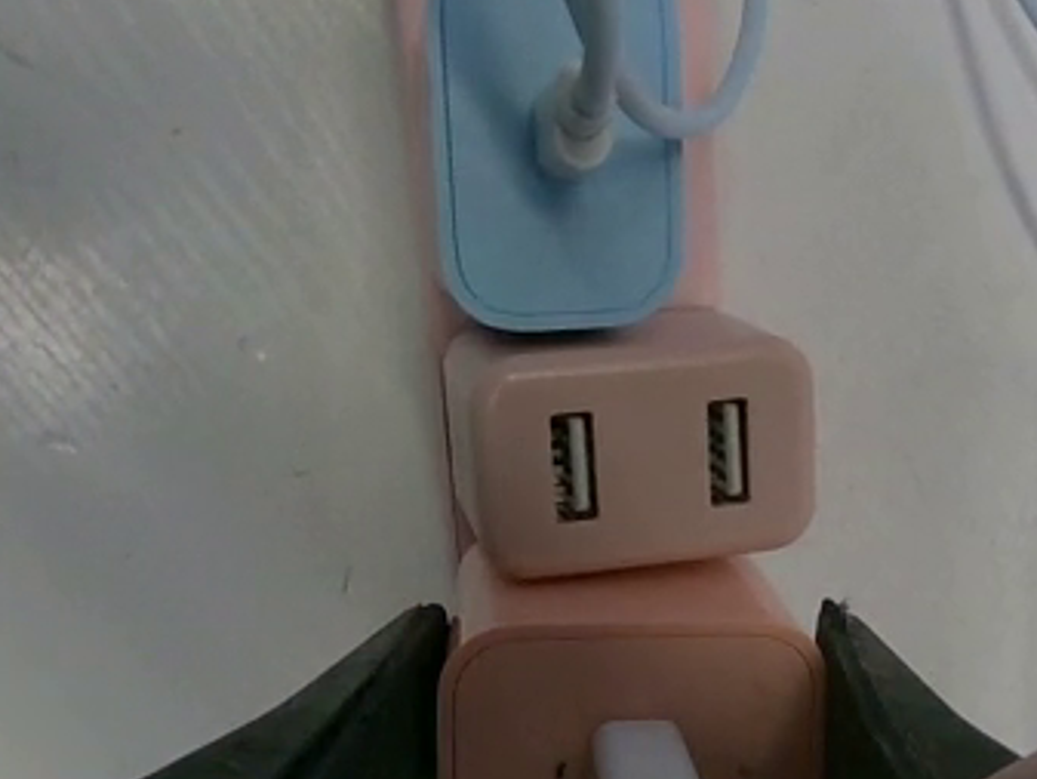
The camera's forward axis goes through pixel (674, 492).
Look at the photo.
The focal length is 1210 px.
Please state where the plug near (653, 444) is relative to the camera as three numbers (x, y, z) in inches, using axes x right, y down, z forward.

(-0.1, -0.2, 5.4)

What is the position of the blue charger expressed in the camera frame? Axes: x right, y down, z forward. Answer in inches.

(-0.6, -1.0, 5.2)

